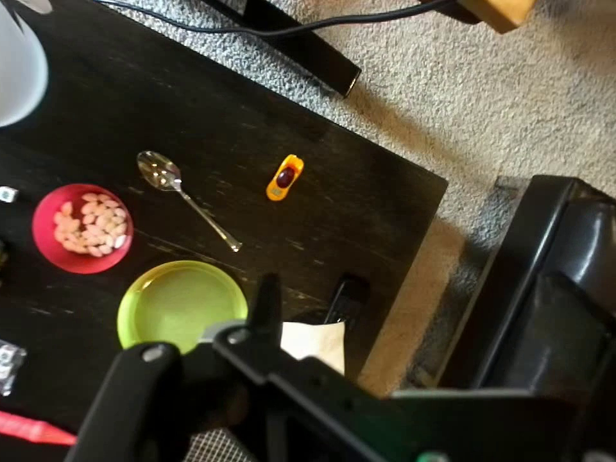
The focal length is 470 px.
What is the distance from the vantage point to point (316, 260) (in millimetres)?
759

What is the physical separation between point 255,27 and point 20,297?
65.0 cm

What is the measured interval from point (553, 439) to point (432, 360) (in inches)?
49.42

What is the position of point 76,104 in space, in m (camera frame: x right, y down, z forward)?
(-0.315, -0.172, 0.652)

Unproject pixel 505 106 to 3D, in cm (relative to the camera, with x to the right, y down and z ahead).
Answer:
(51.6, -32.3, 121.3)

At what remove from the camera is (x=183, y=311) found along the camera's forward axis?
0.738m

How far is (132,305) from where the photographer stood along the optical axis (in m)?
0.716

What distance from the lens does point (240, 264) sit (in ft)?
2.413

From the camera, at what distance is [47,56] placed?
636 mm

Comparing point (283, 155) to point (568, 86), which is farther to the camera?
point (568, 86)

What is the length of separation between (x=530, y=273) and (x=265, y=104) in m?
0.666

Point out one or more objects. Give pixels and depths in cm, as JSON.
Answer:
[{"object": "plate", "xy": [183, 301], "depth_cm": 73.5}, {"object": "spoon", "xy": [174, 184], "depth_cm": 67.9}, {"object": "bowl", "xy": [45, 231], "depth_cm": 65.6}, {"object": "worktop", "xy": [357, 215], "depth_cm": 75.9}]

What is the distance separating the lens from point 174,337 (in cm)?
74.2

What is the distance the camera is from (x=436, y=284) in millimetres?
1273

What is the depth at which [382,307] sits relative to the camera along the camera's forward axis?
794 millimetres

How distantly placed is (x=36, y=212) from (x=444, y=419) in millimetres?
685

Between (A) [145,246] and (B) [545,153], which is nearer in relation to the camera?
(A) [145,246]

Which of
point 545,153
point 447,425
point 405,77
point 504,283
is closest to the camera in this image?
point 447,425
